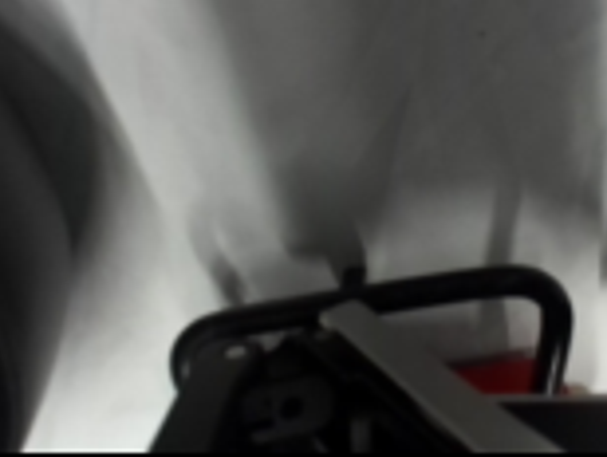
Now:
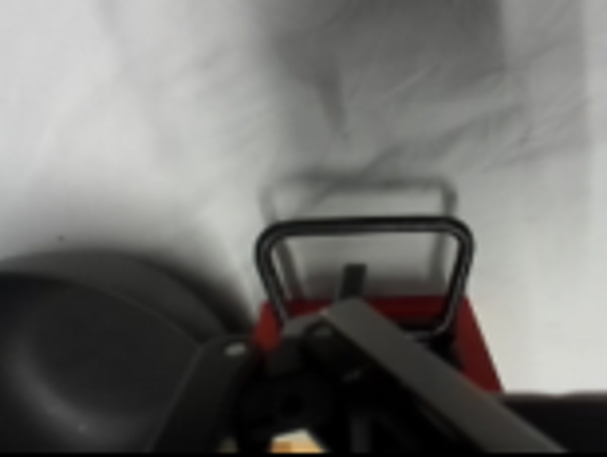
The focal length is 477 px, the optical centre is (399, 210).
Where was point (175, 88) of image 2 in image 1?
out of view
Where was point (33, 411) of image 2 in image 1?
out of view
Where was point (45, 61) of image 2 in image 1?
out of view
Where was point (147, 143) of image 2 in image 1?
out of view
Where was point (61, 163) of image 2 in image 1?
out of view
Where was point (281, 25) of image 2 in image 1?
out of view
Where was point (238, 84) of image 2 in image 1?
out of view
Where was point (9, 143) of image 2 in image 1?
out of view
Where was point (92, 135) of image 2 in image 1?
out of view
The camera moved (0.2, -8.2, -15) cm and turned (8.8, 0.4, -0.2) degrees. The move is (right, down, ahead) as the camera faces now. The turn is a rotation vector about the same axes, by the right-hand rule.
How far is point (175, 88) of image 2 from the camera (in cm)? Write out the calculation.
Match in image 1: out of view, so can't triangulate
Depth ~ 22.7 cm
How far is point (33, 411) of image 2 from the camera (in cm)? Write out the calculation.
Match in image 1: out of view, so can't triangulate
Depth ~ 27.8 cm
